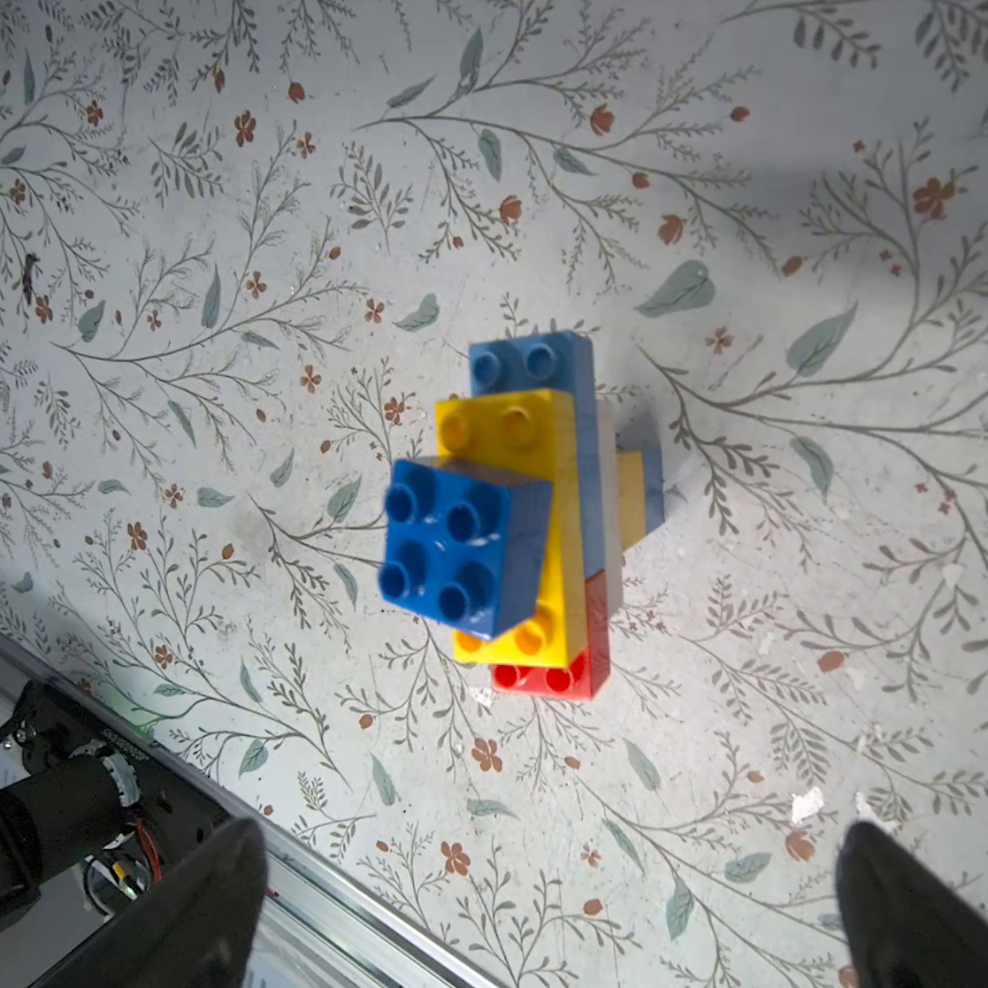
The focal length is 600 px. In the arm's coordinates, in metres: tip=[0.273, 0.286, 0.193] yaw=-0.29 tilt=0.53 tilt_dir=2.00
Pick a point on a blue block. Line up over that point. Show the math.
Blue block: at (468, 515)
Where the gripper would land: (708, 605)
Gap right in the picture ≈ -0.030 m
Gap up in the picture ≈ 0.047 m
Picture right, in the arm's axes = (cos(yaw), sin(yaw)) = (cos(-0.29), sin(-0.29)) = (0.958, -0.286)
Picture up, in the arm's axes = (-sin(yaw), cos(yaw)) = (0.286, 0.958)
Move = gap right × picture right + gap up × picture up = -0.030 × (0.958, -0.286) + 0.047 × (0.286, 0.958) = (-0.015, 0.054) m
Target = tip + move = (0.273, 0.286) + (-0.015, 0.054) = (0.258, 0.340) m
Distance to move = √((-0.015)² + 0.054²) = 0.056 m
Lined up to begin with (within 0.02 m)? 0.056 ≥ 0.02, so no
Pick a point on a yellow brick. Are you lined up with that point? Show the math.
Yellow brick: at (515, 430)
Where the gripper would land: (708, 605)
Gap right in the picture ≈ -0.030 m
Gap up in the picture ≈ 0.065 m
Picture right, in the arm's axes = (cos(yaw), sin(yaw)) = (cos(-0.29), sin(-0.29)) = (0.958, -0.286)
Picture up, in the arm's axes = (-sin(yaw), cos(yaw)) = (0.286, 0.958)
Move = gap right × picture right + gap up × picture up = -0.030 × (0.958, -0.286) + 0.065 × (0.286, 0.958) = (-0.010, 0.071) m
Target = tip + move = (0.273, 0.286) + (-0.010, 0.071) = (0.263, 0.357) m
Distance to move = √((-0.010)² + 0.071²) = 0.072 m
Lined up (within 0.02 m)? 0.072 ≥ 0.02, so no
